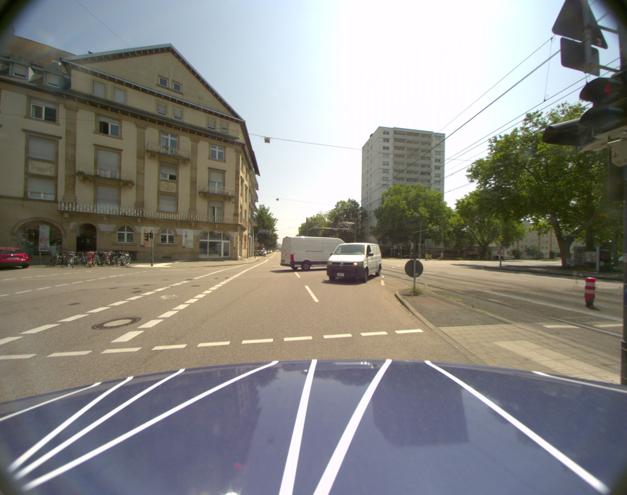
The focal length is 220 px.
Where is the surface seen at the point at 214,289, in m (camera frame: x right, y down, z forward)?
(-4.21, 1.67, 9.30)

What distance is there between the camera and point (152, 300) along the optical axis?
24.5 feet

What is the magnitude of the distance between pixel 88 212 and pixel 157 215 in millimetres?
5307

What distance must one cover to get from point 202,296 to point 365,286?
6.88m

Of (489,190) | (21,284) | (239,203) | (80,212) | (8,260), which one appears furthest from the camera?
(489,190)

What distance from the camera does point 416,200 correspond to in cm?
5850

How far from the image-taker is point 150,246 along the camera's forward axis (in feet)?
78.5

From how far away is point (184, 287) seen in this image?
9.87 metres

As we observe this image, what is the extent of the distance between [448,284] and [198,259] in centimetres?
2579

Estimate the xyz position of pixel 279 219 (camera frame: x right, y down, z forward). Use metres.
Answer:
(-10.07, -8.54, 62.26)

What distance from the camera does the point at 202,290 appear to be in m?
8.98

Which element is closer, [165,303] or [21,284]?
[165,303]

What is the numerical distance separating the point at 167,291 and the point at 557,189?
1319 inches

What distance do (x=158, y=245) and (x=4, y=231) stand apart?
1067 centimetres

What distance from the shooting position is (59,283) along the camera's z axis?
34.8 ft

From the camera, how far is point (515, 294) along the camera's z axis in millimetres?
8673

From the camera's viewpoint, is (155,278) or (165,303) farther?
(155,278)

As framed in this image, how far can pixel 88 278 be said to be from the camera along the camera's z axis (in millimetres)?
12490

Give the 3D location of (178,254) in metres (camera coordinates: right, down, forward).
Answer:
(-15.67, 0.53, 25.38)

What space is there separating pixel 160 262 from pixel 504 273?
3429 centimetres

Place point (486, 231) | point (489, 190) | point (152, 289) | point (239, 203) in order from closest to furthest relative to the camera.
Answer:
point (152, 289) < point (239, 203) < point (489, 190) < point (486, 231)

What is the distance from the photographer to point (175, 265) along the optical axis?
21697mm

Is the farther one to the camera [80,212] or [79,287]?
[80,212]
